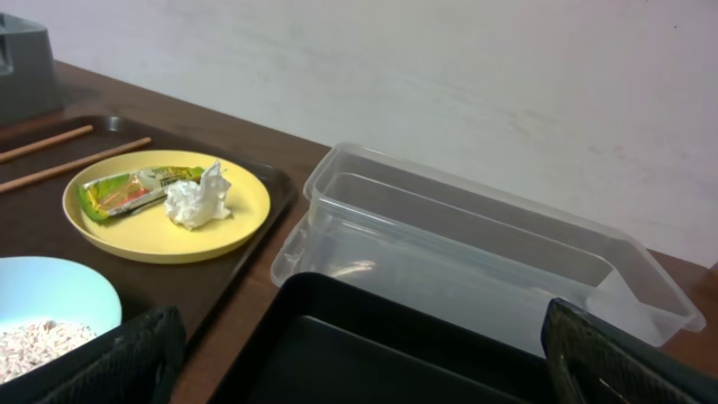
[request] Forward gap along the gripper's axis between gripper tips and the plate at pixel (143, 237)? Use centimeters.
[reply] I'd say 20.8 cm.
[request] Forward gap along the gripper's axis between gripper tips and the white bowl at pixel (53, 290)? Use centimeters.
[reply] I'd say 11.2 cm.
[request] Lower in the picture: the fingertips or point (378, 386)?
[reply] Point (378, 386) is lower in the picture.
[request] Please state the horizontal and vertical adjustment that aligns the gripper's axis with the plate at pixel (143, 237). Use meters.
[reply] The alignment correction needed for the plate at pixel (143, 237) in the gripper's frame is 0.192 m to the left and 0.093 m down.
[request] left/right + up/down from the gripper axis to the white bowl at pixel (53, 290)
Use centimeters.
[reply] Move 19.3 cm to the left and 7.6 cm down.
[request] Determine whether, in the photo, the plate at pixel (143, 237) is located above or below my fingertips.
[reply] The plate at pixel (143, 237) appears above the fingertips in the photo.
